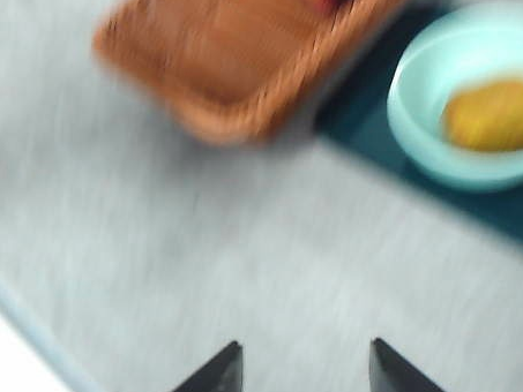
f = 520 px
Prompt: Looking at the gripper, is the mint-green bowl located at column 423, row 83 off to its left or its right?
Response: right

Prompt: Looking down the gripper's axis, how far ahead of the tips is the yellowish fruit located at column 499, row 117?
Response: approximately 221 millimetres

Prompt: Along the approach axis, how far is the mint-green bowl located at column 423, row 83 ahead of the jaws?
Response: approximately 267 millimetres

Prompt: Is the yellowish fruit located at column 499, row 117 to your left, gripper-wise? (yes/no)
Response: no

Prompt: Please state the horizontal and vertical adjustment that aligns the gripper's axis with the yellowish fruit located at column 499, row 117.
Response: 120 millimetres to the right, 22 millimetres up

